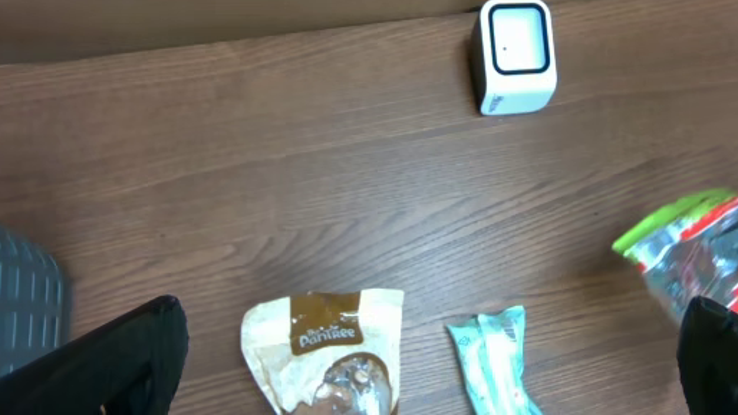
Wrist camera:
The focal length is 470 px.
- hmm, the held bag at (724, 263)... left of my hand or right?
A) left B) right
- B
- Compute the depth of the held bag at (724, 263) in camera coordinates.
A) 12.1 cm B) 21.4 cm C) 38.0 cm D) 67.3 cm
- C
